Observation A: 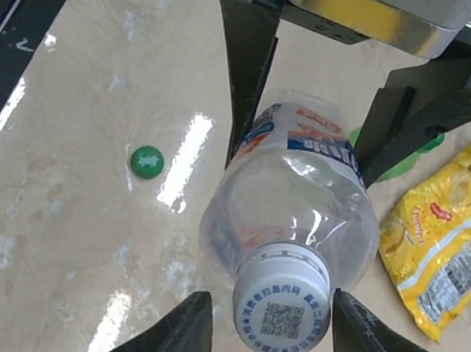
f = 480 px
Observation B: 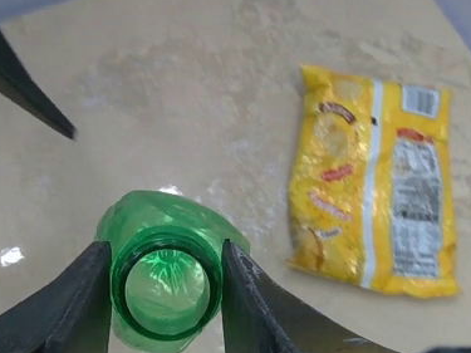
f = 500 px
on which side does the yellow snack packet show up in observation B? right
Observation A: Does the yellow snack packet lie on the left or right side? right
